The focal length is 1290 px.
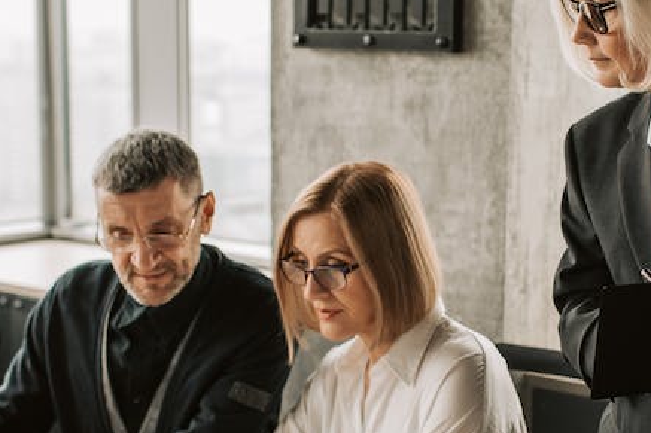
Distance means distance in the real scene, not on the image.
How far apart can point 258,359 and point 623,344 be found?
2.60ft

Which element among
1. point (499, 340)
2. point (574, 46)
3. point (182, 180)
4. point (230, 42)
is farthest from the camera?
point (230, 42)

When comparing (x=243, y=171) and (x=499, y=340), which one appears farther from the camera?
(x=243, y=171)

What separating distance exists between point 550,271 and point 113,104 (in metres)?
1.99

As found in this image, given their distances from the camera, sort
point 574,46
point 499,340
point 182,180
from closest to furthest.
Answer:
point 574,46, point 182,180, point 499,340

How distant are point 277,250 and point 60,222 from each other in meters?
2.87

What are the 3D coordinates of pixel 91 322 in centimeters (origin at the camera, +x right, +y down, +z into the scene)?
(-41, 19, 232)

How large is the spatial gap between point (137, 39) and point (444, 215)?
1.68 m

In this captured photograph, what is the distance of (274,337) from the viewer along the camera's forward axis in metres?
2.19

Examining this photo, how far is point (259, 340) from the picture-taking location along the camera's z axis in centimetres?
218

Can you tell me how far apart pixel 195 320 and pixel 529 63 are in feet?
3.40

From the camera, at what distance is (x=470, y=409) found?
1.77m

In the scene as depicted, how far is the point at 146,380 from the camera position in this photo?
226 cm

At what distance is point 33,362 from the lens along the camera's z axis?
241 cm

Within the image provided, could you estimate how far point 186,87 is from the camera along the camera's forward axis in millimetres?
4192

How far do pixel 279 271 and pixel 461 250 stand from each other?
1076mm

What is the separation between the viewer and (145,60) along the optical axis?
4263mm

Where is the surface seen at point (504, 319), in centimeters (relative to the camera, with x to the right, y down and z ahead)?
(40, 23, 290)

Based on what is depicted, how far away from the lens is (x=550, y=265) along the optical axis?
295cm

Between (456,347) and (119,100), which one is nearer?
(456,347)

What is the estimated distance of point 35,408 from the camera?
2.41 meters

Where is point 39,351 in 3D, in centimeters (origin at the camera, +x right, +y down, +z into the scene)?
(-52, 25, 241)

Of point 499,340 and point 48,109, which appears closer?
point 499,340
